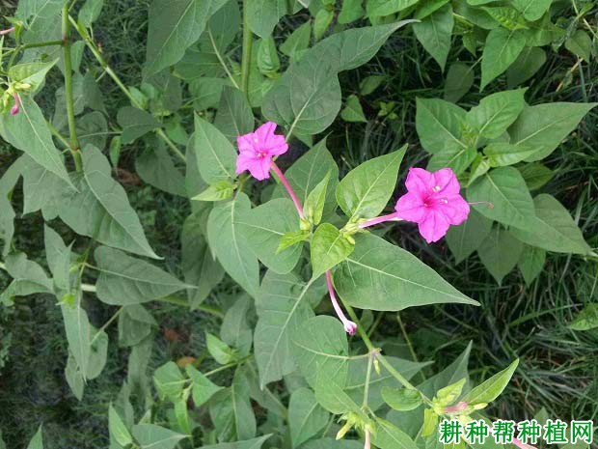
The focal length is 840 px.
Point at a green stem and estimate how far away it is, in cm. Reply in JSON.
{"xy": [69, 87], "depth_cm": 38.4}
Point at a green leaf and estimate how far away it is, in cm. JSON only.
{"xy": [320, 79], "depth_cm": 36.6}
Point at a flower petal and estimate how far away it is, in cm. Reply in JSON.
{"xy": [453, 209], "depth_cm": 31.2}
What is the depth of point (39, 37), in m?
0.371
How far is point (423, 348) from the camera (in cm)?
51.5
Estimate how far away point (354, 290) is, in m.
0.321
